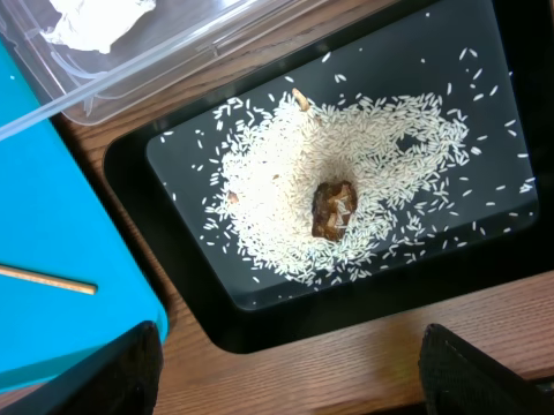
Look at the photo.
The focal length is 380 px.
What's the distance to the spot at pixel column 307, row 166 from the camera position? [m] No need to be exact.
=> 0.26 metres
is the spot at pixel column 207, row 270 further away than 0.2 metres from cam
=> Yes
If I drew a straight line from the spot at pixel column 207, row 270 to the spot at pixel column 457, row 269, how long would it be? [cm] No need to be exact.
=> 19 centimetres
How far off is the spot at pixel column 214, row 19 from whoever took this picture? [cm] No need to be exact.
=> 24 centimetres
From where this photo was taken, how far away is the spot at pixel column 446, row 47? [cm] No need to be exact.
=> 22 centimetres
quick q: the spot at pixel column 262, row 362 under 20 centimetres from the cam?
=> No
